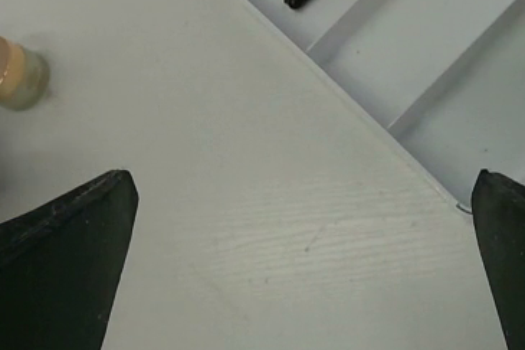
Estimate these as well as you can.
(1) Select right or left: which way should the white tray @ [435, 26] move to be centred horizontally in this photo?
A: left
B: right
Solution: A
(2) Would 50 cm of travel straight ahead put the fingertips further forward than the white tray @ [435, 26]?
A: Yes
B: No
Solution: A
